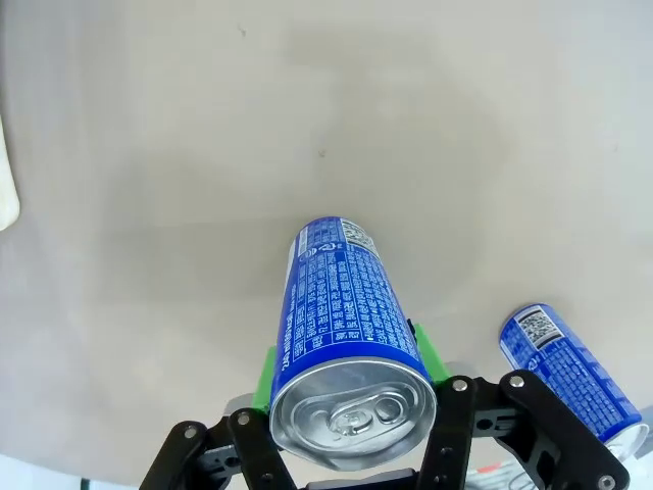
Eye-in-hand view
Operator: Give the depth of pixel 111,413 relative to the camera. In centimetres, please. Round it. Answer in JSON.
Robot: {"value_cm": 29}
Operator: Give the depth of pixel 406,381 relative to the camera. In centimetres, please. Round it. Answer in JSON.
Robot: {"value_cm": 10}
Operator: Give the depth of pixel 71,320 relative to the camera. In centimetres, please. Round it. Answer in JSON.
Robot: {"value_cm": 24}
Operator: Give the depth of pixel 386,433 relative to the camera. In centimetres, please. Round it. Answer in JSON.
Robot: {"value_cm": 11}
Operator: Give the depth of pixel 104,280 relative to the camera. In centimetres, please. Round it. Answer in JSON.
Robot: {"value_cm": 23}
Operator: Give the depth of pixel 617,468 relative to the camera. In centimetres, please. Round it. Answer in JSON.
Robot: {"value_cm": 6}
